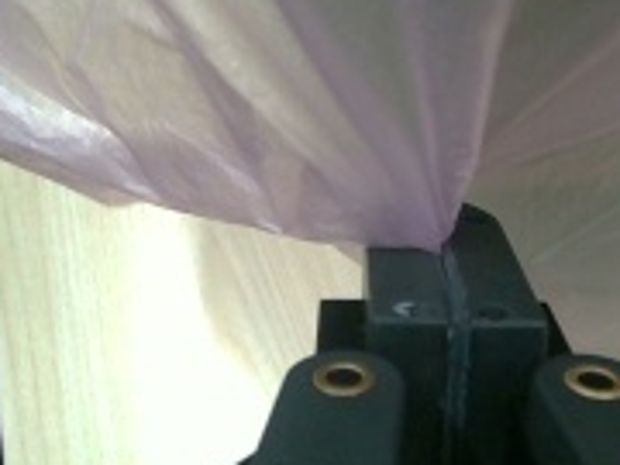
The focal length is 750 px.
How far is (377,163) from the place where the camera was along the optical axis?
0.332ft

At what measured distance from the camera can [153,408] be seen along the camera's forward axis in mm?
213

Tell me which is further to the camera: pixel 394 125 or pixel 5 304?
pixel 5 304

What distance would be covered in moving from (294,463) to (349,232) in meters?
0.053

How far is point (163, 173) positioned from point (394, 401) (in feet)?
0.237

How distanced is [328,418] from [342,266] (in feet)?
0.495

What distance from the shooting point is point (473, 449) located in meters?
0.085

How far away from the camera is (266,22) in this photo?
94 mm

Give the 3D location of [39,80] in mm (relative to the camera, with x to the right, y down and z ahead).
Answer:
(-45, -26, 128)

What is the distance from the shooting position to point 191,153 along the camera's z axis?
0.445ft

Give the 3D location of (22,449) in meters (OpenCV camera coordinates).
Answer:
(-0.080, 0.060, 0.215)

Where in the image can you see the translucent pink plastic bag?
[587, 46]

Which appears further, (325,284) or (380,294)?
(325,284)

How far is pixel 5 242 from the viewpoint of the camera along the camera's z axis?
24.6cm

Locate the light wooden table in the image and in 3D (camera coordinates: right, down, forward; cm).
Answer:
(142, 356), at (-4.8, 3.5, 22.0)

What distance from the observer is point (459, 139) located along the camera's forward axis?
9.6cm

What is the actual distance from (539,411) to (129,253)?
0.180 m

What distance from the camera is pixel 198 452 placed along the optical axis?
20.4 centimetres

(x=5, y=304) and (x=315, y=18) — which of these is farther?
(x=5, y=304)
